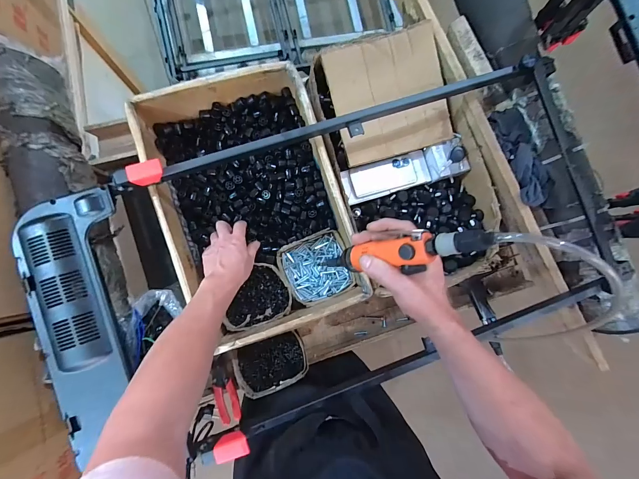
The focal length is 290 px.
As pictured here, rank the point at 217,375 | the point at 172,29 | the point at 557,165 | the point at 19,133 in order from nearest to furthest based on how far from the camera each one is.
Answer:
the point at 19,133 < the point at 557,165 < the point at 217,375 < the point at 172,29

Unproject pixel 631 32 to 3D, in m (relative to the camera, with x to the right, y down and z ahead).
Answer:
(0.542, -0.360, 0.505)

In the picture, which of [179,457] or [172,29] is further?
[172,29]

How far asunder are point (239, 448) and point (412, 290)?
0.374 metres

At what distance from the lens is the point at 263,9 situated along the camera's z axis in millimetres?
1562

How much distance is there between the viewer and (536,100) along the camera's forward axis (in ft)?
2.161

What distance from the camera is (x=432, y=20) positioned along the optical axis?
653 mm

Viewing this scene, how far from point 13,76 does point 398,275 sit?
0.784 meters

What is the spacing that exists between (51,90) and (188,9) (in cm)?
124.5

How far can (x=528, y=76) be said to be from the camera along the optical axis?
2.118ft

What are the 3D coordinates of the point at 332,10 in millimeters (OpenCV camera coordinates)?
(69, -1259, 1599)

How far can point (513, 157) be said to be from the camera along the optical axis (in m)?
0.659

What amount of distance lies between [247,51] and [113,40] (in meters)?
0.642

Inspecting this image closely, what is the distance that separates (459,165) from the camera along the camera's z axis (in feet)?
2.305

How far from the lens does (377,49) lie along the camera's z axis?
0.658 m

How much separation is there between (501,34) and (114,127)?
3.293 ft

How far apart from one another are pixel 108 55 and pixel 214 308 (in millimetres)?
1053

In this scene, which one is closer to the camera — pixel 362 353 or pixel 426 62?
pixel 426 62

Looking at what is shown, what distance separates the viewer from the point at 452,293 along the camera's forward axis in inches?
33.08

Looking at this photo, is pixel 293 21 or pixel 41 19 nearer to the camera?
pixel 41 19

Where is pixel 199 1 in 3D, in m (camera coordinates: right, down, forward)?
(-0.572, -1.137, 1.391)

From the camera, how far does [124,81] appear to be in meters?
1.029

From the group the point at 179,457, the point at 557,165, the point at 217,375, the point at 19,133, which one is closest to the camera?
the point at 179,457
